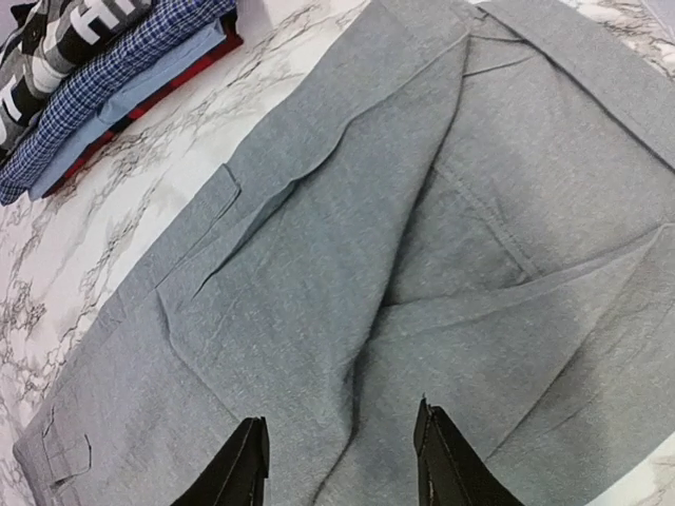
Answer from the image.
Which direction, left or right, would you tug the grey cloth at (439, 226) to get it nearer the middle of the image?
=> left
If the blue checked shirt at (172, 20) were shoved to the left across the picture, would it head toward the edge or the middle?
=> the edge
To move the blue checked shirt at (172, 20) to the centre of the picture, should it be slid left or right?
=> right
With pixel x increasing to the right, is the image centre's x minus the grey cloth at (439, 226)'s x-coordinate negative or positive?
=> negative
